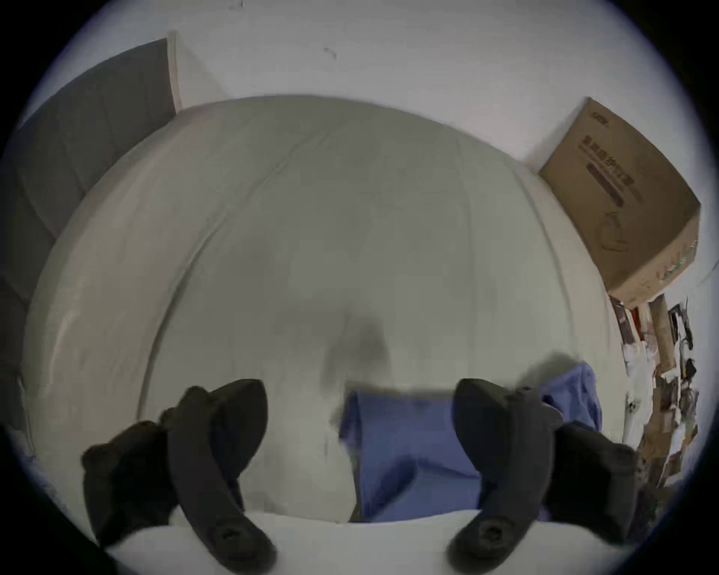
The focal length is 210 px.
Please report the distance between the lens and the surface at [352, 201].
21.7 cm
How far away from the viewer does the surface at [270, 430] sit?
10.6 cm
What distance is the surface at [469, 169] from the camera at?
33.6 cm
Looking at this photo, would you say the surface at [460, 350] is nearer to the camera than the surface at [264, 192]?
yes
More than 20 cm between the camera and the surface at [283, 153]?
yes
